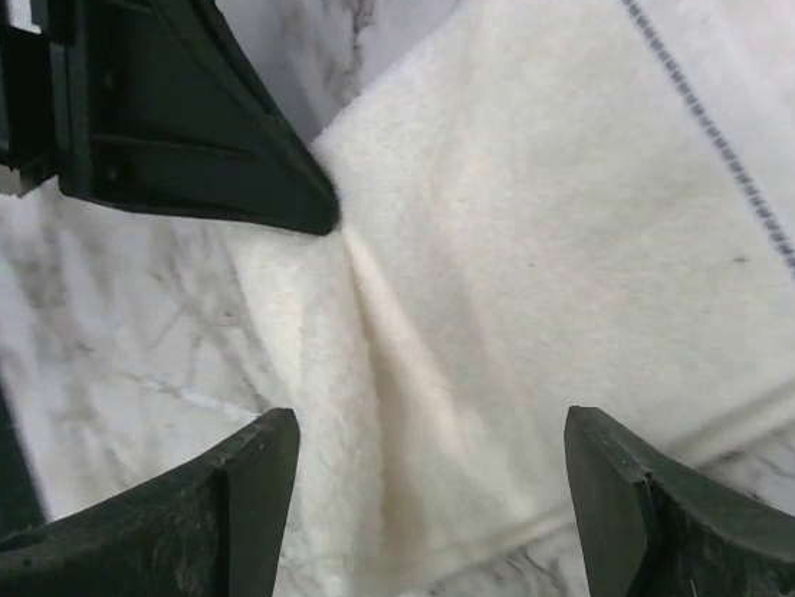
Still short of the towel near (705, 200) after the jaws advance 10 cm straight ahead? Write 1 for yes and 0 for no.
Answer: 0
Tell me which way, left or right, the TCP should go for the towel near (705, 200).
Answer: right
